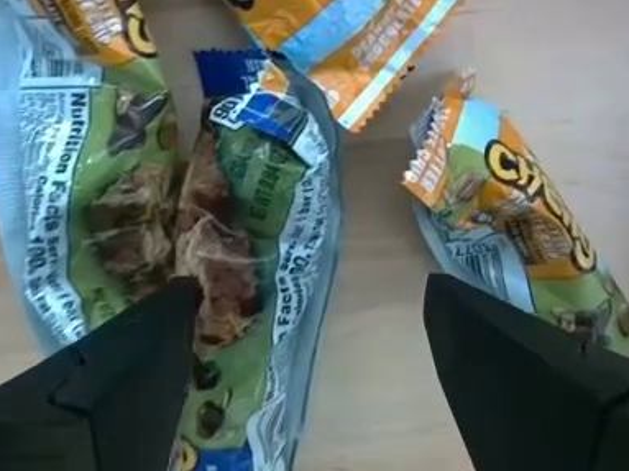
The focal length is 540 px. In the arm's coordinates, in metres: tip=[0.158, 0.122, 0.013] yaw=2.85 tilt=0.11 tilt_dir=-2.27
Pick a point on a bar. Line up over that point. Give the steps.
Bar: at (257, 273)
Spot straight below the gripper: (320, 293)
Error right in the image ≈ -0.013 m
Error up in the image ≈ 0.006 m
Image right, in the arm's axes = (cos(yaw), sin(yaw)) = (cos(2.85), sin(2.85)) = (-0.958, 0.287)
Image up, in the arm's axes = (-sin(yaw), cos(yaw)) = (-0.287, -0.958)
Move = error right · image right + error up · image up = -0.013 · (-0.958, 0.287) + 0.006 · (-0.287, -0.958) = (0.011, -0.009) m
New position = tip + move = (0.158, 0.122) + (0.011, -0.009) = (0.169, 0.113) m
Distance to move = √(0.011² + (-0.009)²) = 0.014 m
Lined up before the move (within 0.02 m)? 0.014 < 0.02, so yes
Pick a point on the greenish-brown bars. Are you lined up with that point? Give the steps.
Greenish-brown bars: at (240, 232)
Spot straight below the gripper: (320, 293)
Error right in the image ≈ -0.017 m
Error up in the image ≈ 0.015 m
Image right, in the arm's axes = (cos(yaw), sin(yaw)) = (cos(2.85), sin(2.85)) = (-0.958, 0.287)
Image up, in the arm's axes = (-sin(yaw), cos(yaw)) = (-0.287, -0.958)
Move = error right · image right + error up · image up = -0.017 · (-0.958, 0.287) + 0.015 · (-0.287, -0.958) = (0.012, -0.019) m
New position = tip + move = (0.158, 0.122) + (0.012, -0.019) = (0.170, 0.103) m
Distance to move = √(0.012² + (-0.019)²) = 0.022 m
Lined up (within 0.02 m)? 0.022 ≥ 0.02, so no
